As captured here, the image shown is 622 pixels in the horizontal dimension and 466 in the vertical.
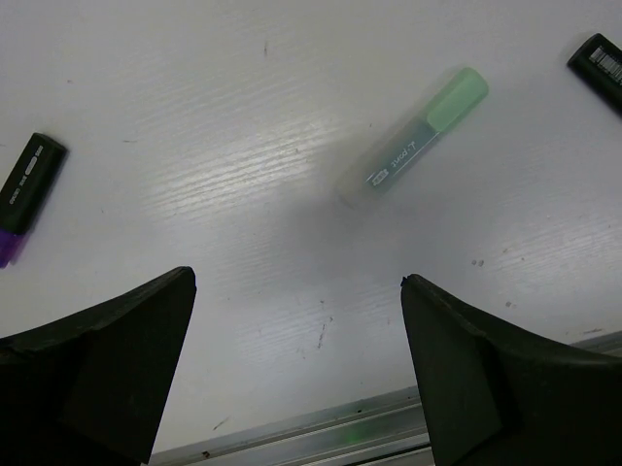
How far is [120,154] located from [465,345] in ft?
0.878

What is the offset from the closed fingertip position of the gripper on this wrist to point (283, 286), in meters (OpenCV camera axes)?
(-0.015, 0.021, 0.138)

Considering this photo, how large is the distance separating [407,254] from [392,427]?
0.482ft

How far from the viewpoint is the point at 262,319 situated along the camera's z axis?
0.293 metres

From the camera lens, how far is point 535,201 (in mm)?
267

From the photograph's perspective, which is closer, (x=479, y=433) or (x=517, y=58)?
(x=479, y=433)

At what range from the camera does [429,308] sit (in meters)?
0.114

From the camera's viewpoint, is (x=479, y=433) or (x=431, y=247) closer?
(x=479, y=433)

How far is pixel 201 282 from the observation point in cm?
29.0

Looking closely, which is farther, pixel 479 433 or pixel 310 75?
pixel 310 75

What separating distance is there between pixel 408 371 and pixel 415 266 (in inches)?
3.34

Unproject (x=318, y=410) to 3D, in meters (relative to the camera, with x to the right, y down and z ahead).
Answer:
(0.006, 0.140, 0.307)

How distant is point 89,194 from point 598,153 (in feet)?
1.190

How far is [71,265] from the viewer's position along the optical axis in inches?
11.50

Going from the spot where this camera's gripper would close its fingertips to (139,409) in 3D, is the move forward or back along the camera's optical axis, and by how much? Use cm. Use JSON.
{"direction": "back", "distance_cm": 4.4}

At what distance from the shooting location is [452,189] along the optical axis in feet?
0.880

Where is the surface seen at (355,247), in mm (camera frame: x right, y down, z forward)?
(32, 8, 279)

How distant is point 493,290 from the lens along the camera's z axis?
0.281 metres

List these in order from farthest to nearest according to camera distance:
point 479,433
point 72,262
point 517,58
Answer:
point 72,262, point 517,58, point 479,433

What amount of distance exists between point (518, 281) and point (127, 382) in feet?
0.884

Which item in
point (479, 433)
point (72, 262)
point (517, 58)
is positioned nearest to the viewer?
point (479, 433)

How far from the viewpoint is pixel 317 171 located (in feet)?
0.885

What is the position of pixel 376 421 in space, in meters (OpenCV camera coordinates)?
(0.054, 0.152, 0.311)

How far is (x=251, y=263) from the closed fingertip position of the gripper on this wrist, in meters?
0.141

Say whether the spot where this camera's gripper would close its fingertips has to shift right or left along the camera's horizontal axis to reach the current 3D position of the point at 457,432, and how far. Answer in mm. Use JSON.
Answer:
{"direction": "right", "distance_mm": 42}

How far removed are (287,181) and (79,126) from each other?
0.155 m

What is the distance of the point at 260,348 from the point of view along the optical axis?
29.8 cm
